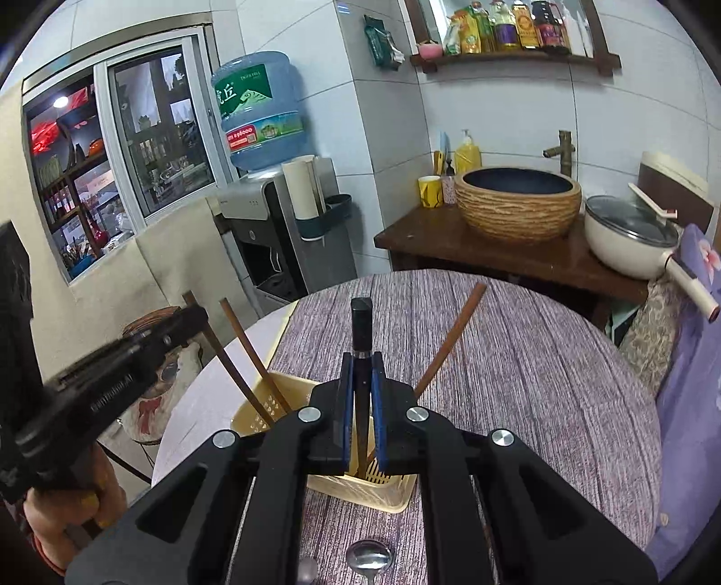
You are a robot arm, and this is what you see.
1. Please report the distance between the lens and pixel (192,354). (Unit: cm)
The distance between the camera and pixel (192,354) comes out to 70.7 cm.
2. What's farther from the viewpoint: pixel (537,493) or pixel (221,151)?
Of pixel (537,493) and pixel (221,151), the one sitting further away is pixel (221,151).
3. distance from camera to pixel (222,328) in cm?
Relative to the camera, pixel (222,328) sits at a depth of 100.7 cm.
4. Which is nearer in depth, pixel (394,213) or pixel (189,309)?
Between pixel (394,213) and pixel (189,309), the one that comes first in depth is pixel (189,309).
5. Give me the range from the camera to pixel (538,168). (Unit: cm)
Pixel (538,168) sits 77.1 cm from the camera.
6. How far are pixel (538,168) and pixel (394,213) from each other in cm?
The real-world distance between pixel (538,168) and pixel (394,213) is approximately 56.6 cm.
